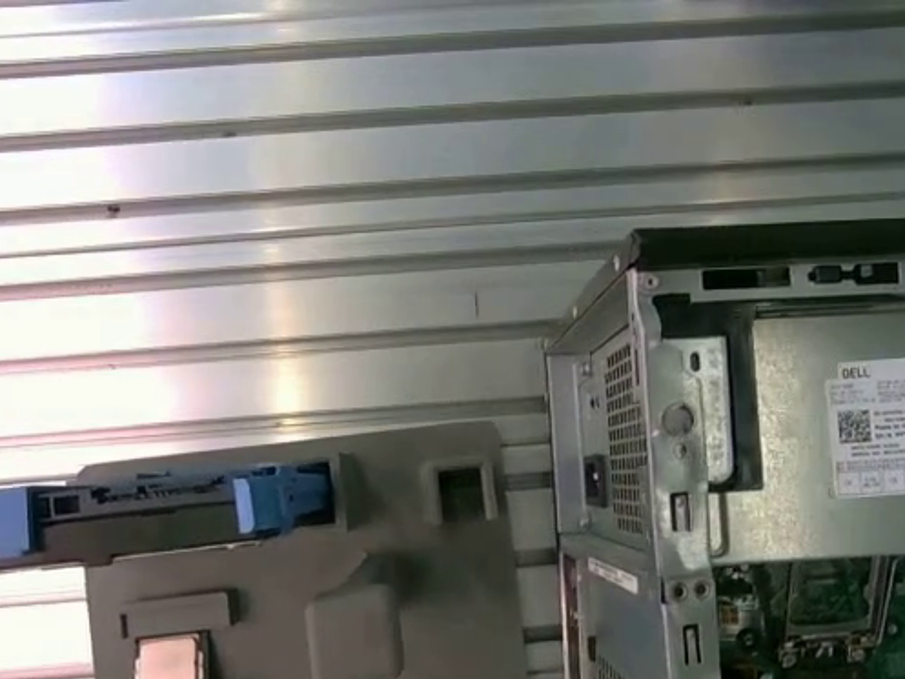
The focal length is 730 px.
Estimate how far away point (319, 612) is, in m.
0.231
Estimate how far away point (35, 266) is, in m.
0.380
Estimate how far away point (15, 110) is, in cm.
38.3
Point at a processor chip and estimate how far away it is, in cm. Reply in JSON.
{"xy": [168, 663], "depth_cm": 35.5}
